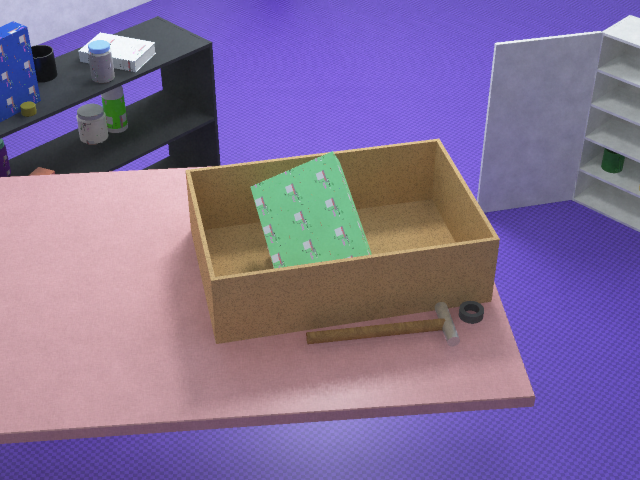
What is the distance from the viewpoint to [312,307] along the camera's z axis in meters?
2.153

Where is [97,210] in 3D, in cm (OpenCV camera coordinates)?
(-53.7, -7.1, 252.4)

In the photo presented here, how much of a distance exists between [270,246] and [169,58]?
107.4cm

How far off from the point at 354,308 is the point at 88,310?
1.868 ft

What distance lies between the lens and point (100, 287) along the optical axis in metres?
2.296

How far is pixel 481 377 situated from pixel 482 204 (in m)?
1.786

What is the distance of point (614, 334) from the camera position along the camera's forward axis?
10.861ft

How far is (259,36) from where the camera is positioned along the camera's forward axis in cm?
494.7

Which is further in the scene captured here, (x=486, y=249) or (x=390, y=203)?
(x=390, y=203)

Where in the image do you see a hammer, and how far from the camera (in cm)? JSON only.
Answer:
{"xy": [392, 329], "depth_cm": 215.8}

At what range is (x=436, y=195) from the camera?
2.517 metres

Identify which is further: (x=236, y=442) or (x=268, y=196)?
(x=236, y=442)

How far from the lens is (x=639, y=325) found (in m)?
3.344

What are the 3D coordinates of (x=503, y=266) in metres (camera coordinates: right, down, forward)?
(0.628, 0.091, 3.580)

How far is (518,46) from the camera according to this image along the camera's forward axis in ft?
11.246

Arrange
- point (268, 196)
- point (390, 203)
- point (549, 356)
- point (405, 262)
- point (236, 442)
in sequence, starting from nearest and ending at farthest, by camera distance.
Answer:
point (405, 262)
point (268, 196)
point (390, 203)
point (236, 442)
point (549, 356)

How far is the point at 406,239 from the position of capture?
2430mm

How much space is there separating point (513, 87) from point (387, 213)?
1209 millimetres
